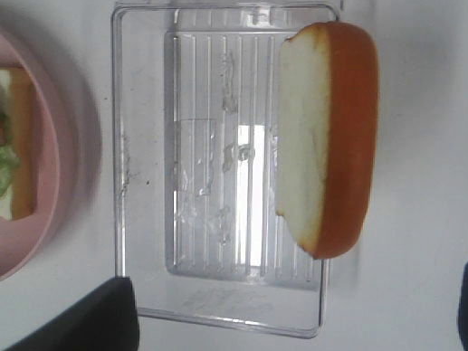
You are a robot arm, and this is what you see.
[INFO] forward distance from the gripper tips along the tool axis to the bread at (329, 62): 7.1 cm
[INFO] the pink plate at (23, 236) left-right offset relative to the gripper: left: 20.1 cm
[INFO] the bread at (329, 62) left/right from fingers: right: 1.6 cm
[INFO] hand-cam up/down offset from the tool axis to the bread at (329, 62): up: 5.4 cm
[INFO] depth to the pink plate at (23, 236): 35.2 cm
